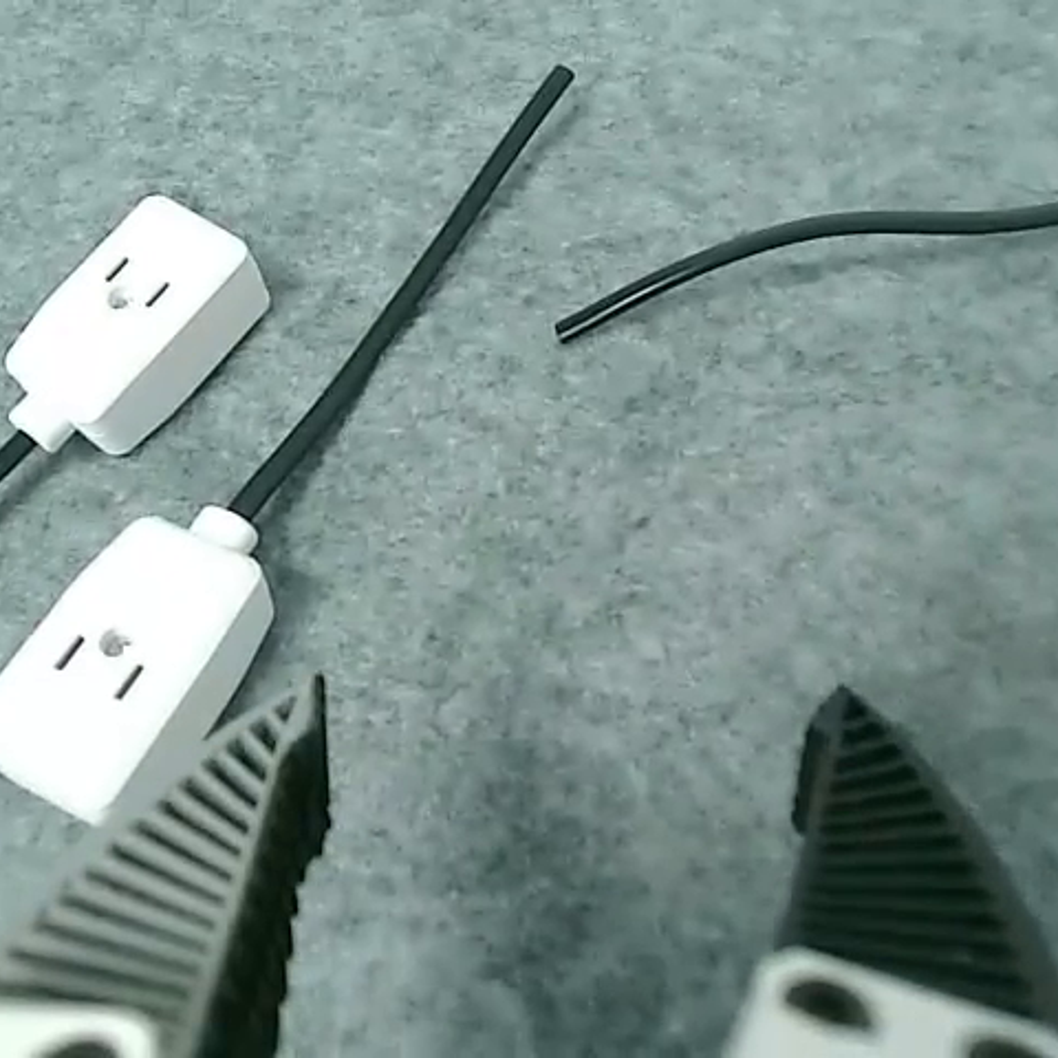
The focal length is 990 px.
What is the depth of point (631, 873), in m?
0.155
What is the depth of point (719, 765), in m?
0.161
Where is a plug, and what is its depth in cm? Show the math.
Pixel: (133, 331)
Endpoints: (34, 437), (227, 231)
Apparent size = sqrt((227 - 34)^2 + (437 - 231)^2) = 282 px
Real size: about 5.5 cm
Depth = focal length * real size / apparent size = 990 * 5.5 / 282 = 19.3 cm
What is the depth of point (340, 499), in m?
0.192
